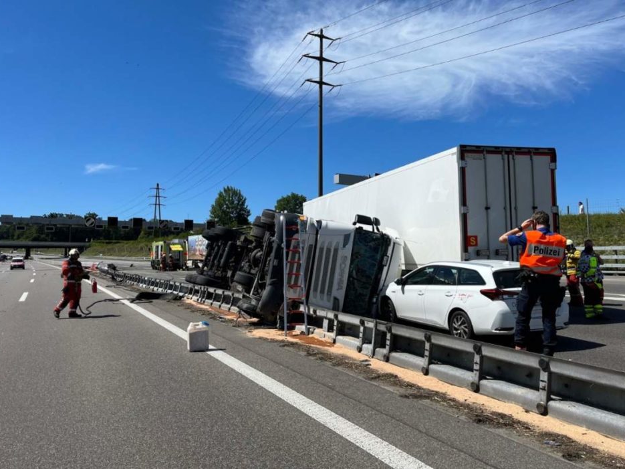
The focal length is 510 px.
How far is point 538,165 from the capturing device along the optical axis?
1061 cm

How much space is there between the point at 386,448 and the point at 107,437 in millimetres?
2383

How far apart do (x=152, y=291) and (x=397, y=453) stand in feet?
60.9

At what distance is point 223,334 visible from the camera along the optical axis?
1004cm

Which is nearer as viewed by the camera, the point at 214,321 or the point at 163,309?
the point at 214,321

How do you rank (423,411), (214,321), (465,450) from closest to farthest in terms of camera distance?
(465,450) → (423,411) → (214,321)

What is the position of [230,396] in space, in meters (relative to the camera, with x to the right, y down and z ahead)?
(-0.90, 1.79, 5.62)

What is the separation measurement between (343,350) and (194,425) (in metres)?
3.91

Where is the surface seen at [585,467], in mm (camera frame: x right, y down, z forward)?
(1969, 1680, 3642)

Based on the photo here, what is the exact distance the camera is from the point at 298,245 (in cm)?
1025

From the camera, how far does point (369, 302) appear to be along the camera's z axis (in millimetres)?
10382

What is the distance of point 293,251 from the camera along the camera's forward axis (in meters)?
10.1

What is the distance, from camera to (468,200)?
988cm

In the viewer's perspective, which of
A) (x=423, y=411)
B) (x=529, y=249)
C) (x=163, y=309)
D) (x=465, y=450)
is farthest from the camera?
(x=163, y=309)

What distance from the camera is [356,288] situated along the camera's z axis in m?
10.2

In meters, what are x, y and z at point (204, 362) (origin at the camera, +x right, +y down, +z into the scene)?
(-1.58, 1.87, 7.43)

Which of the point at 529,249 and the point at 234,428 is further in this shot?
the point at 529,249

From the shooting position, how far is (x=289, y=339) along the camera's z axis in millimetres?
9362

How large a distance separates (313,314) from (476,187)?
4.07m

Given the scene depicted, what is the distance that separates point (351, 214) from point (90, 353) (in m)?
8.06

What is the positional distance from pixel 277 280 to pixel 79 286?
620 cm

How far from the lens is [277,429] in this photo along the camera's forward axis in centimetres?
454

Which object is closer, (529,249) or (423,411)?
(423,411)
